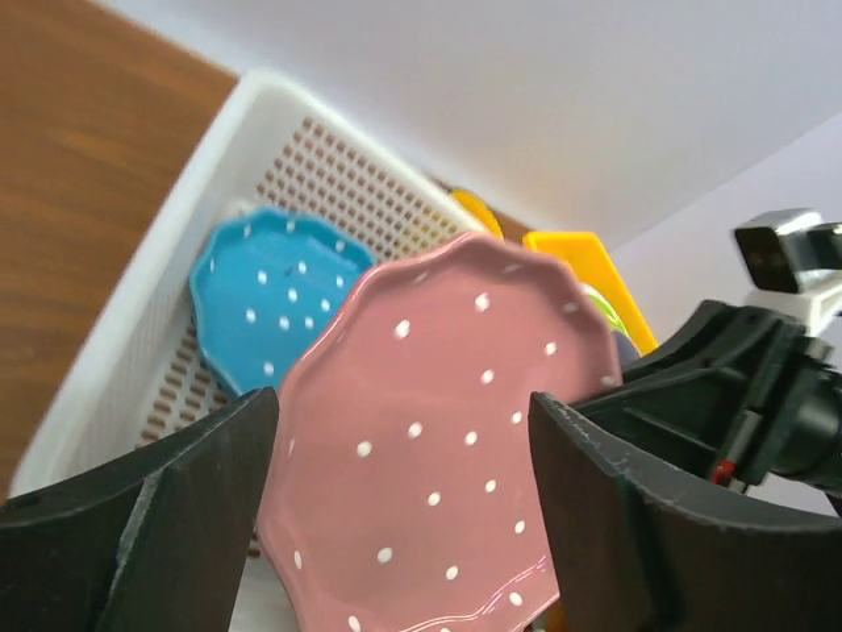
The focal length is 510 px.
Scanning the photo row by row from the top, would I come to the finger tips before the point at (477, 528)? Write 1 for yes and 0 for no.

1.

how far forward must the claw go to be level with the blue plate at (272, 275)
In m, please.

0.211 m from the fingertips.

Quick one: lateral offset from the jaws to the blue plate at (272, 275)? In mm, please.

Approximately 112 mm left.

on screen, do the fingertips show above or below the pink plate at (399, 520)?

In the frame, the fingertips are above the pink plate at (399, 520).

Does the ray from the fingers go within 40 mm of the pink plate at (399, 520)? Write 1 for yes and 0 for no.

0

